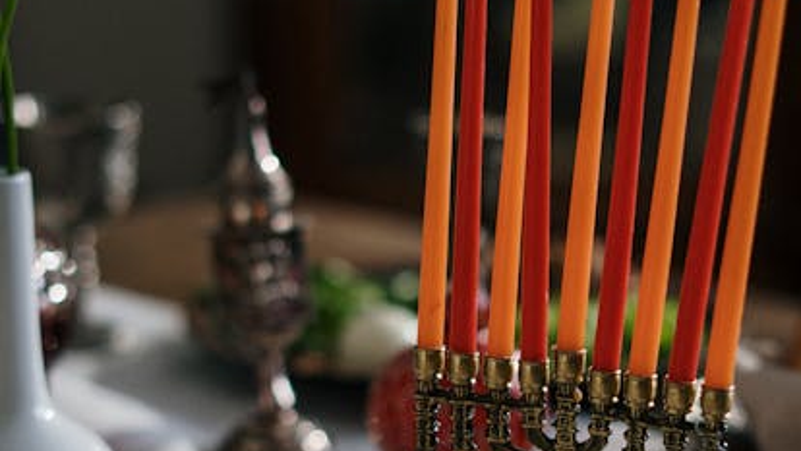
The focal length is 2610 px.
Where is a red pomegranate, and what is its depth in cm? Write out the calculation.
Position in the image: (403, 426)
Edge pixels: (366, 399), (525, 448)
Apparent span = √((525 − 366)² + (448 − 399)²) = 166 px
Physical span ≈ 6.3 cm
Depth = focal length × physical span ÷ apparent span = 2610 × 6.3 ÷ 166 = 99.1 cm
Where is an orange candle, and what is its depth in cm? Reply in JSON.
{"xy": [589, 151], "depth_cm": 75.3}
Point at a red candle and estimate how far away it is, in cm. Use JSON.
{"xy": [711, 182], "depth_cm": 73.6}
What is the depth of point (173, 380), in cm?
115.0
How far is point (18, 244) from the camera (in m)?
0.866
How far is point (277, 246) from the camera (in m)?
1.013
